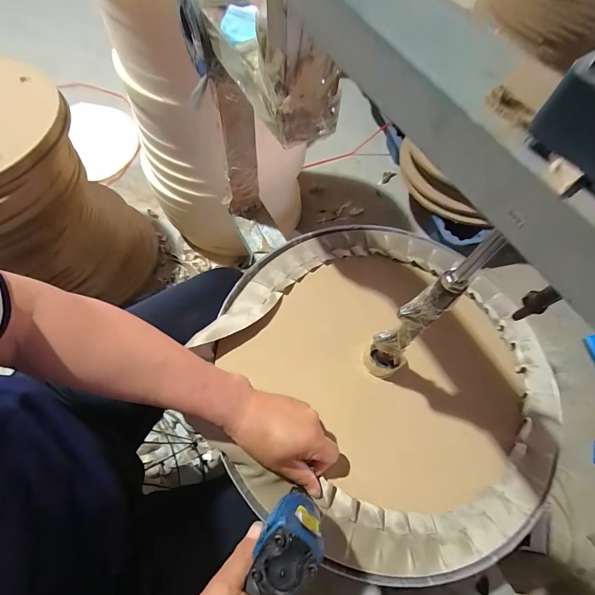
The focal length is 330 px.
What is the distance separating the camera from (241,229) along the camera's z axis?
78.3 cm

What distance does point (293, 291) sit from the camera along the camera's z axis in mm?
516

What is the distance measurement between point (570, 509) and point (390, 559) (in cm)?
88.8

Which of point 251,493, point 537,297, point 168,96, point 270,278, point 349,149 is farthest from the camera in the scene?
point 349,149

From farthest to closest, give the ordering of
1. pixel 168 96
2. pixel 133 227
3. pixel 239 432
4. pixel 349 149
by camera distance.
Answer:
pixel 349 149, pixel 133 227, pixel 168 96, pixel 239 432

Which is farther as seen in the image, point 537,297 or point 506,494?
point 506,494

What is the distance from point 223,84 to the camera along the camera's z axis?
21.09 inches

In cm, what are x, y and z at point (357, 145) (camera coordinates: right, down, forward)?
(26.5, -67.5, 149.0)

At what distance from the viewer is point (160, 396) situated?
1.063 feet

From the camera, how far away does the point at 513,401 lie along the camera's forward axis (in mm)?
465

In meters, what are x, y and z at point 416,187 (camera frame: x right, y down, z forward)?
(0.466, -0.429, 1.315)

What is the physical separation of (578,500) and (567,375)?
14.25 inches

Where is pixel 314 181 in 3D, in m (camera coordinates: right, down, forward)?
(0.070, -0.496, 1.424)

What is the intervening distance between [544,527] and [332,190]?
1298 mm

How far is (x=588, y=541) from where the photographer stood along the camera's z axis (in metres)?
0.875

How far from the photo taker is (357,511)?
1.239 ft

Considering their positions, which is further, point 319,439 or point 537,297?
point 319,439

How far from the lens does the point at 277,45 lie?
0.303m

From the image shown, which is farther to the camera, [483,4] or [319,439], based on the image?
[483,4]

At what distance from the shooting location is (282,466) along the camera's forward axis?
35.3cm

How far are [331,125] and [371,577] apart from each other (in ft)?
1.681

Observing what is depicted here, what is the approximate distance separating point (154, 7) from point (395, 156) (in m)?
1.202

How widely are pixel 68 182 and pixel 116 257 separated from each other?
0.300 meters
